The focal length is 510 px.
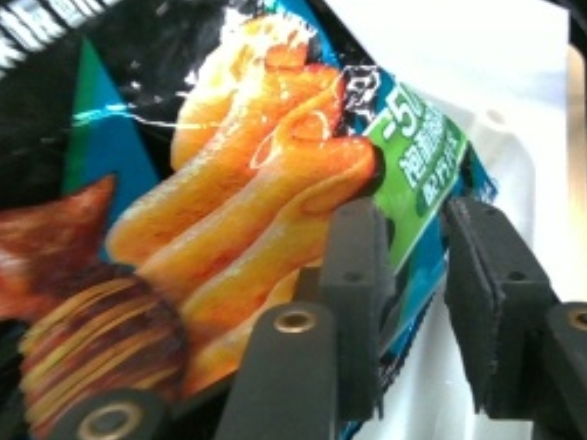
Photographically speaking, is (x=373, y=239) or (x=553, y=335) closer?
(x=553, y=335)

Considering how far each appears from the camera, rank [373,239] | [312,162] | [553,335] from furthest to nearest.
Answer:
[312,162] → [373,239] → [553,335]

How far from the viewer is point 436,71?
0.934 feet

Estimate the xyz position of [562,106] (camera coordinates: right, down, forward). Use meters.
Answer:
(0.165, -0.070, 0.289)

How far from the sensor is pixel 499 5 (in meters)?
0.358

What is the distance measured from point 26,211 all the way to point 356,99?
0.071 m

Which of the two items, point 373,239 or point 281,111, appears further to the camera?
point 281,111

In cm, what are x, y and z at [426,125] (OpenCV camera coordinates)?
(3.5, -2.5, 12.8)

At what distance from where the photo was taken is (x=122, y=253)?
0.103 metres

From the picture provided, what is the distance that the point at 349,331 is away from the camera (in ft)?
0.245

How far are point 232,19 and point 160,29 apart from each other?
17mm

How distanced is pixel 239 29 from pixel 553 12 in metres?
0.357

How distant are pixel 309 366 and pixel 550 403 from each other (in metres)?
0.036

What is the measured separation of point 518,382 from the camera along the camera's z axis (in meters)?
0.075

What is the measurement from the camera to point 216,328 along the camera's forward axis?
0.331 ft

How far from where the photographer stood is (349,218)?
0.094 m

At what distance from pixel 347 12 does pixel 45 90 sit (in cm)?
24.2

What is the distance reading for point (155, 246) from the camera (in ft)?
0.341

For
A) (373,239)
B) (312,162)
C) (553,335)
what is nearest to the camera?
(553,335)

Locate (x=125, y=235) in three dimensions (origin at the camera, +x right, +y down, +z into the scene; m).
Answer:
(-0.032, 0.003, 0.103)

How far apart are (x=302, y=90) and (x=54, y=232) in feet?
0.190

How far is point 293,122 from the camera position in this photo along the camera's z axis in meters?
0.113

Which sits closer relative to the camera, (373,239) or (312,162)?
(373,239)
